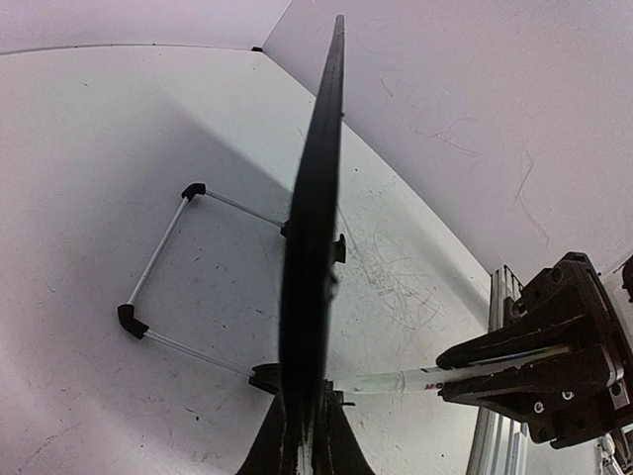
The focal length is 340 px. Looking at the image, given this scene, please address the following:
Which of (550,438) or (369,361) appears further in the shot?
(369,361)

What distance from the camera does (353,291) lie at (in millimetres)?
353

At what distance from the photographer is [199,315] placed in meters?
0.235

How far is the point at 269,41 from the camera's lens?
724mm

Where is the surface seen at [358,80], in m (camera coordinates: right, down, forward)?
(0.109, -0.325, 0.673)

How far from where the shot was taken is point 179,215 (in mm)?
281

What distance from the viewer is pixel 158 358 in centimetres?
19.6

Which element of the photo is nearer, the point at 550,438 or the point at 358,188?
the point at 550,438

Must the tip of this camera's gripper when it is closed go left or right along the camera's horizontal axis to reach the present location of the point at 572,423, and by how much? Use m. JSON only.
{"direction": "right", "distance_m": 0.146}

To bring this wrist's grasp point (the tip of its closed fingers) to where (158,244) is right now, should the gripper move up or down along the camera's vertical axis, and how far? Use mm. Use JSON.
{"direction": "up", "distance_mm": 41}

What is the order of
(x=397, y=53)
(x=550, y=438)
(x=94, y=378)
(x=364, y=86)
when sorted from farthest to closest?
1. (x=364, y=86)
2. (x=397, y=53)
3. (x=94, y=378)
4. (x=550, y=438)

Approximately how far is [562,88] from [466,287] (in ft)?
1.393

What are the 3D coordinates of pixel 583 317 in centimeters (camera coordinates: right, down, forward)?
(13.1, 4.1, 12.0)

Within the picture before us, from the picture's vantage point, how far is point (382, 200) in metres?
0.534

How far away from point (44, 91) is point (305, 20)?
59.4cm

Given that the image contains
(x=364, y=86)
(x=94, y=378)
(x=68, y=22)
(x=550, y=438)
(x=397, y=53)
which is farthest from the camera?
(x=364, y=86)

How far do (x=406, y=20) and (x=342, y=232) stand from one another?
489 mm

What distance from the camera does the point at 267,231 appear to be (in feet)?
1.102

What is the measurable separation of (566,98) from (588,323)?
22.87 inches

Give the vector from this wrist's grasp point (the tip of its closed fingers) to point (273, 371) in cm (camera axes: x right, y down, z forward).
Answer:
(-2.5, 5.0, 13.5)

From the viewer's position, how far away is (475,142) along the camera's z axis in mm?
596

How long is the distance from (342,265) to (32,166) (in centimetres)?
32.6

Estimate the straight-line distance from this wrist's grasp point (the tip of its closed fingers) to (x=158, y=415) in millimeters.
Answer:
135

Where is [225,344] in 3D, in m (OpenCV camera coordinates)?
(-0.061, 0.083, 0.231)

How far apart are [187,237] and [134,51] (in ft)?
1.131

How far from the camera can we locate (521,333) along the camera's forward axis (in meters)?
0.125

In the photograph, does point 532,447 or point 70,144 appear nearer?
point 70,144
